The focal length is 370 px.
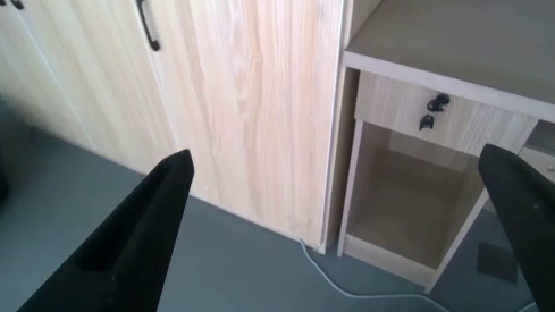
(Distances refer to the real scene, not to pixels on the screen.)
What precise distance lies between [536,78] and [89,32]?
912 mm

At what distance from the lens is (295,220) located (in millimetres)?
1028

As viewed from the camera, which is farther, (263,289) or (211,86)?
(263,289)

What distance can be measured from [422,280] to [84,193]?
44.23 inches

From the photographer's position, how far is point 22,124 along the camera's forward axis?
1505 mm

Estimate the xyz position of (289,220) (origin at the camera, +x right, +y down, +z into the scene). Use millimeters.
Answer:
(37, 188, 1043)

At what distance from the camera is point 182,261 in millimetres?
1126

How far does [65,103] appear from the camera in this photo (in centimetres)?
116.6

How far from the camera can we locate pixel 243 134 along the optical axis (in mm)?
882

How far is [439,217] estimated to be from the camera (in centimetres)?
105.3

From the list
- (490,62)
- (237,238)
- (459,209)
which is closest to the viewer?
(490,62)

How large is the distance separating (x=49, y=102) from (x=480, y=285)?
1.43 m

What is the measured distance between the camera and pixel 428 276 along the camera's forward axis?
98.4 cm

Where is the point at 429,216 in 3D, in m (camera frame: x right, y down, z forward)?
(0.451, 0.180, 1.058)

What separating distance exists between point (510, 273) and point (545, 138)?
0.63 metres

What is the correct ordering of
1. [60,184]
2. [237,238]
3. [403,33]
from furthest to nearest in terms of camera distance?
[60,184]
[237,238]
[403,33]

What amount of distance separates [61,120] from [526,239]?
4.586 ft

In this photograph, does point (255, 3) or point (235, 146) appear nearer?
point (255, 3)

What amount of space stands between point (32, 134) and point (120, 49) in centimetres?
84.1

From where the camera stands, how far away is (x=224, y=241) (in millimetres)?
1171

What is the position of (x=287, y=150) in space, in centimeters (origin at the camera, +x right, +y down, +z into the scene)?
(2.5, -1.0, 84.9)

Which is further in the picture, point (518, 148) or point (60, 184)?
point (60, 184)

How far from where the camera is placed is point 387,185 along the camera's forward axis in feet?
3.72
